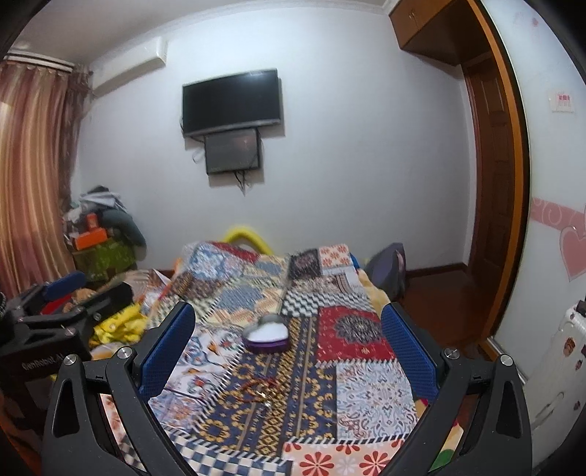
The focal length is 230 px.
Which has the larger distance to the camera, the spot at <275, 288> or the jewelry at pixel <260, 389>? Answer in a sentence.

Given the spot at <275, 288> and the jewelry at pixel <260, 389>, the farther one from the lens is the spot at <275, 288>.

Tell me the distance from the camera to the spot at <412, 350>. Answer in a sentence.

From the viewpoint of this photo, the spot at <412, 350> is 80 mm away.

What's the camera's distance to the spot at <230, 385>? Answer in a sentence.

The spot at <230, 385> lies at roughly 319 mm from the camera.

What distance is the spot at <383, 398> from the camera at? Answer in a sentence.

Along the camera's viewing axis, the spot at <383, 398> is 250 mm out.

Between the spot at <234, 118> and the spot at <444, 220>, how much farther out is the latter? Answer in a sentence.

Relative to the spot at <234, 118>, the spot at <444, 220> is further back by 258 mm.

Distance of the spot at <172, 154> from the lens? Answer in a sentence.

The spot at <172, 154> has a depth from the camera of 1493 mm.

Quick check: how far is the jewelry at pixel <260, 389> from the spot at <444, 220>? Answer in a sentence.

distance from the jewelry at pixel <260, 389> to the spot at <444, 220> is roughly 1982 mm

